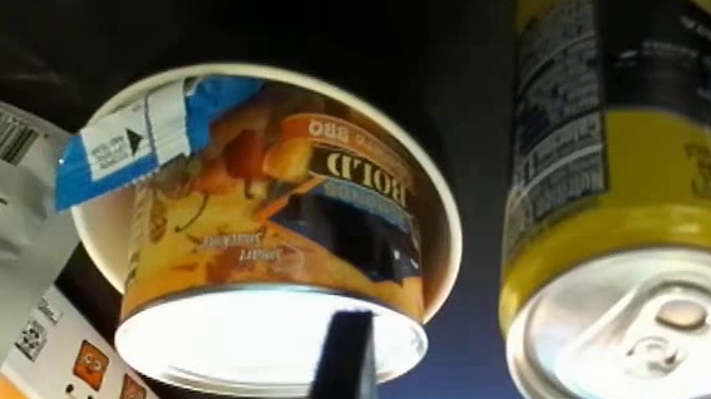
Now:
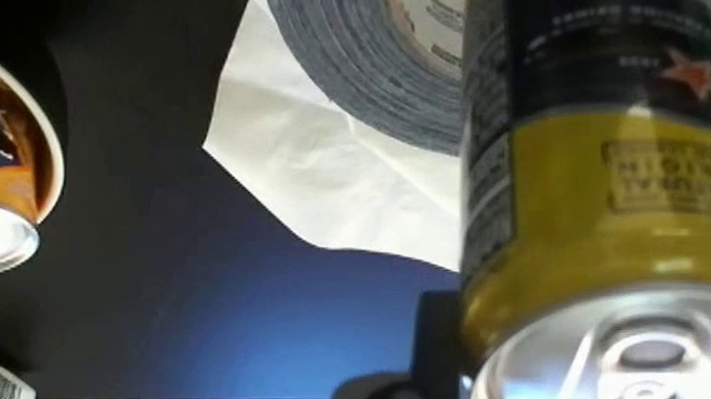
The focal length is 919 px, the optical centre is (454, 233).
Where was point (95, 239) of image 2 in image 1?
hidden
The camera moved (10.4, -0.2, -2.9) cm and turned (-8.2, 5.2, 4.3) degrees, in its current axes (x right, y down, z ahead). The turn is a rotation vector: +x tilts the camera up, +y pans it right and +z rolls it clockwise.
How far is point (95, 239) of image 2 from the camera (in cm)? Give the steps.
In image 1: hidden, so can't triangulate
Depth by eye ~ 43.7 cm
